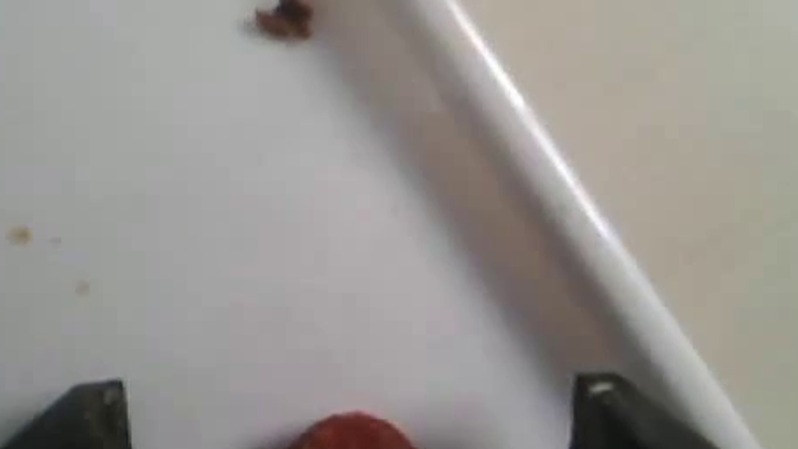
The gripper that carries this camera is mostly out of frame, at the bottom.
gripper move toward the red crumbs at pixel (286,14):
left: 0.9 cm, up: 5.4 cm, forward: 3.1 cm
